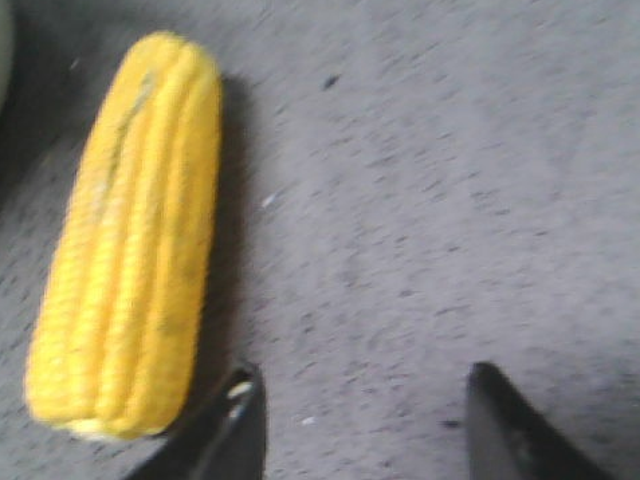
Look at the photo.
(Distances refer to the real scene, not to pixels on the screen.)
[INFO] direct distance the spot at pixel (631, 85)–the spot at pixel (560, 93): 1.2 inches.
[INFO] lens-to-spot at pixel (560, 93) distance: 10.6 inches.
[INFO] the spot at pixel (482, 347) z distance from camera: 9.0 inches.
